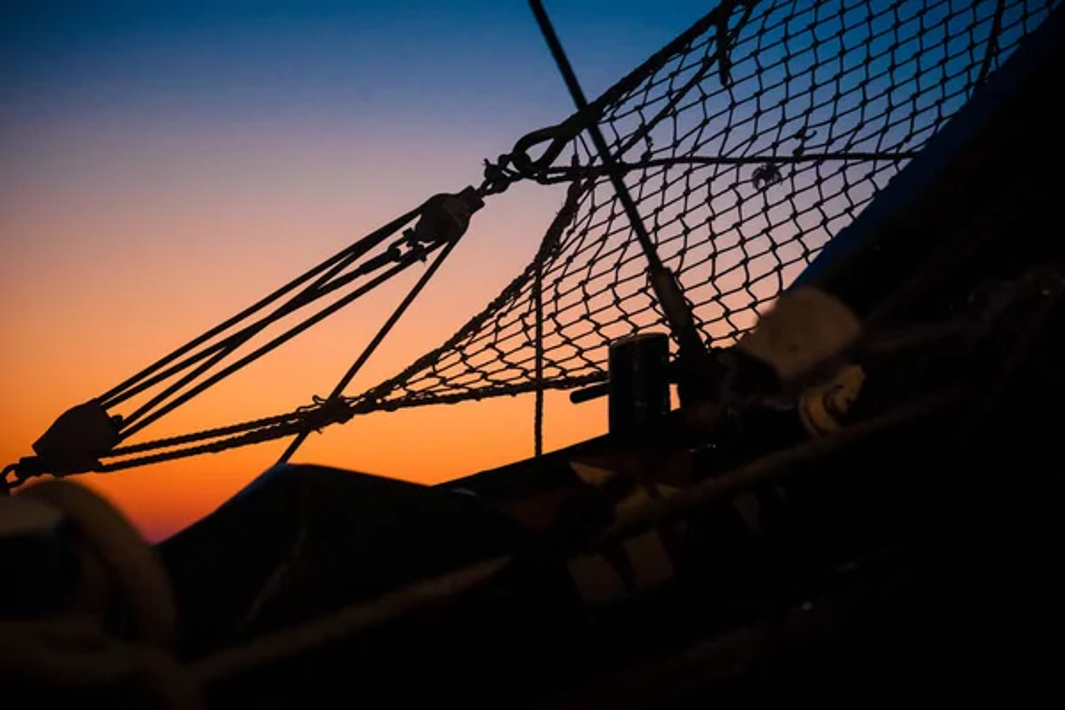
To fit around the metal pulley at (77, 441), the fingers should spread 0.4ft.
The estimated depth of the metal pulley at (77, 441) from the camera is 7.4ft.
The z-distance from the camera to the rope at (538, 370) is 8.2ft.
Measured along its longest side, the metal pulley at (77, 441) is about 0.7ft.
